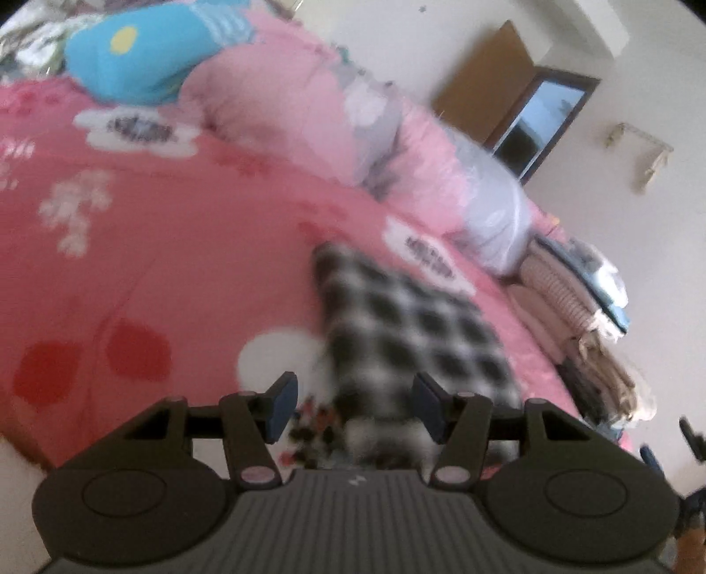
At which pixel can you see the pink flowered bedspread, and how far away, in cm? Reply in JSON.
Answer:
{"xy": [155, 247], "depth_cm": 25.5}

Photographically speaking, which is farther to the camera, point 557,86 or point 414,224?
point 557,86

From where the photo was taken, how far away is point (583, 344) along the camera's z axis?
0.580m

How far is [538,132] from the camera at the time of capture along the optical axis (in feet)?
7.103

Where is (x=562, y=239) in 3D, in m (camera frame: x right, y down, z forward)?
(0.661, -0.202, 0.890)

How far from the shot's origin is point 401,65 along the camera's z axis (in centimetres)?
214.4

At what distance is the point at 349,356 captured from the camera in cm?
25.7

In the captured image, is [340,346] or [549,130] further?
[549,130]

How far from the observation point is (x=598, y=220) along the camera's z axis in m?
1.503

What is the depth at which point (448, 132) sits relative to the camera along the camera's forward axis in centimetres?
70.1

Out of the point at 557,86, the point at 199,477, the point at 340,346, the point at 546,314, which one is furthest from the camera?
the point at 557,86

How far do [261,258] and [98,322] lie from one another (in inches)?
7.61

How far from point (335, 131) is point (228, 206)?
1.013 ft

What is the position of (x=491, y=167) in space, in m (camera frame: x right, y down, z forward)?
(0.339, -0.336, 0.722)

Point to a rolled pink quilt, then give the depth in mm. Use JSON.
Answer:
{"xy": [287, 111], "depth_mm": 514}

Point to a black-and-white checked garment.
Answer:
(415,327)

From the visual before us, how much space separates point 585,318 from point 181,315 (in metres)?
0.740

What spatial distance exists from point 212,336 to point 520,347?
0.579 meters

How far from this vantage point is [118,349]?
17.1cm

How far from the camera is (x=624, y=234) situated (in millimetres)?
1329
